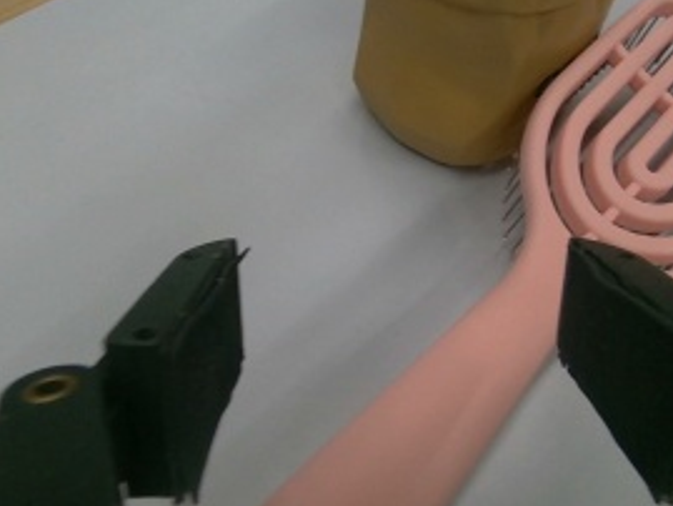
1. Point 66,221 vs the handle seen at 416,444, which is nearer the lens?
The nearer one is the handle seen at 416,444.
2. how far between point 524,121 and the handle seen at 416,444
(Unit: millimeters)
roughly 105 millimeters
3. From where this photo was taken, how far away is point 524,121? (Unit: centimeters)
Somewhere near 16.8 centimeters.
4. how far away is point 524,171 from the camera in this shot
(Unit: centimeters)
15.2 centimeters, roughly.
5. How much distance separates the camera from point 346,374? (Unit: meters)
Point 346,374 sits about 0.153 meters away.
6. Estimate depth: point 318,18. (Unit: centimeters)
About 22.9 centimeters from the camera.
